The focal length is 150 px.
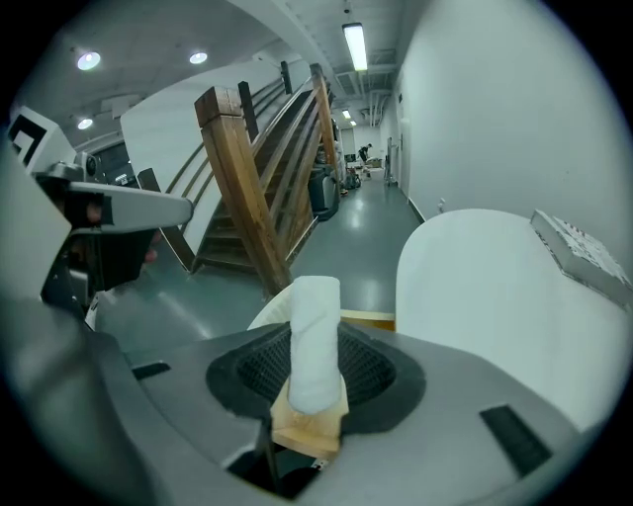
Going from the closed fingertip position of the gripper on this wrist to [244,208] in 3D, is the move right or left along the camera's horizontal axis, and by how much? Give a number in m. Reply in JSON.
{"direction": "left", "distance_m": 0.338}

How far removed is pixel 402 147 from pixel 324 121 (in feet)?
5.00

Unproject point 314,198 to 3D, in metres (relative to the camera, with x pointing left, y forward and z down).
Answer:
(0.019, 1.859, -0.690)

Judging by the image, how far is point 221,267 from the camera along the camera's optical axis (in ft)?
4.94

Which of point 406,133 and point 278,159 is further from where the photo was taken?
point 406,133

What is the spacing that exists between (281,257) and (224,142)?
71.3 cm

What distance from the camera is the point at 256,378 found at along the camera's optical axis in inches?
2.44

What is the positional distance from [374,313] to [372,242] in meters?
1.32

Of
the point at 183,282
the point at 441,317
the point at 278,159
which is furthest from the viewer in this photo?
the point at 183,282

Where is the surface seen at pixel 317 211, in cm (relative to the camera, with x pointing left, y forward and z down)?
(-3.3, 196.2, -53.3)

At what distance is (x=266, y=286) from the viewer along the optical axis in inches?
41.08

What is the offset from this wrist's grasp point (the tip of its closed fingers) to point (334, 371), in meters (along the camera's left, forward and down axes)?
(-0.021, -0.014, 0.035)

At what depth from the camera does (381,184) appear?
331.6 centimetres

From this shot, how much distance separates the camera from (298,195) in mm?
1451

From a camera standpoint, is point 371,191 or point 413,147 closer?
point 413,147

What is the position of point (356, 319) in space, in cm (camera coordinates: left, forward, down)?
(-7.1, 24.2, 11.8)

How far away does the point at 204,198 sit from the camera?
5.526ft

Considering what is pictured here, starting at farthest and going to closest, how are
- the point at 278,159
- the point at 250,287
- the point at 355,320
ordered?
the point at 250,287 → the point at 278,159 → the point at 355,320

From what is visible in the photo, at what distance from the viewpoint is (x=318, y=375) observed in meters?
0.09

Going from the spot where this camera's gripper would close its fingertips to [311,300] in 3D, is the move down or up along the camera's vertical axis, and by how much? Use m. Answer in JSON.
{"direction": "up", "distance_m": 0.019}

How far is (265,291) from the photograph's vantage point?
114.1 cm

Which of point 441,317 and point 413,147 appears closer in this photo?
point 441,317

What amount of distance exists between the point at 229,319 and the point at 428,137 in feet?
8.02

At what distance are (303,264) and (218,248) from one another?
110.0 centimetres

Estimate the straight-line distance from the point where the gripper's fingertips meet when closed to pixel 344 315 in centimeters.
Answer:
16.6

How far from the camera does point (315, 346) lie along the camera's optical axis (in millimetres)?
90

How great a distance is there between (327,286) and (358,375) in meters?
0.06
